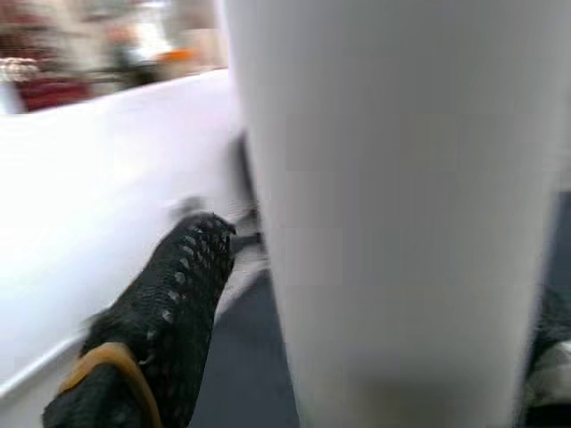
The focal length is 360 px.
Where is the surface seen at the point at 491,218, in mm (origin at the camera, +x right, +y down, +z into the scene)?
(24, 1, 42)

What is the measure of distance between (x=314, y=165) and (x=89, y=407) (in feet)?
0.19

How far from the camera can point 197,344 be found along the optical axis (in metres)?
0.07

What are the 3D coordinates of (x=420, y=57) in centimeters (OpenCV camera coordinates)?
(1.3, -1.5, 3.5)

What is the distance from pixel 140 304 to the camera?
6.3 cm

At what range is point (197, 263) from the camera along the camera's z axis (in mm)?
75

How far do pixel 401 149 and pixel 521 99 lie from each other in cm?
1.3

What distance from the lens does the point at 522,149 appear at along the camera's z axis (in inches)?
1.54

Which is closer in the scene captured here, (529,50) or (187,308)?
(529,50)

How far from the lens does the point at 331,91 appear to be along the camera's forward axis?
3.8cm

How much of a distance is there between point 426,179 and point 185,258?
52mm

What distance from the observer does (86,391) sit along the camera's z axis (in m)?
0.06

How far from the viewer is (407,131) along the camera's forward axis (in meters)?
0.04

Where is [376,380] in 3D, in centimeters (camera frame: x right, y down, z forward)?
(1.4, 2.7, 5.7)

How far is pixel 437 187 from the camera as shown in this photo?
0.130ft

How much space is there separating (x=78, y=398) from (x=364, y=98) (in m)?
0.07

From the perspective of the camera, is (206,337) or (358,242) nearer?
(358,242)

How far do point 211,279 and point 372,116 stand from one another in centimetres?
5.3

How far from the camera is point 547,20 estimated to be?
1.40 inches

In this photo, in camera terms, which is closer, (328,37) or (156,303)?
(328,37)
